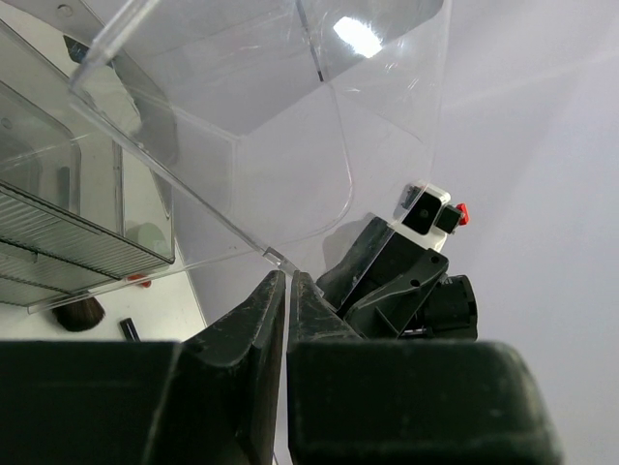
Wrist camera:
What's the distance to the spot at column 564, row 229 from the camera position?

0.612m.

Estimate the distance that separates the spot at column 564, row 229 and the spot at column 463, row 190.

0.172m.

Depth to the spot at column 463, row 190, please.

0.628m.

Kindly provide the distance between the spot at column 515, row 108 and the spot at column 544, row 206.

0.167m.

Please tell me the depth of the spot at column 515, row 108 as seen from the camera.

0.610m.

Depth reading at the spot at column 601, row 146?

0.596m.

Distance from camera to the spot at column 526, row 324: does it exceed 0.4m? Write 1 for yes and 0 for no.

1

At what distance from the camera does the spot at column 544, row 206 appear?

0.615m.

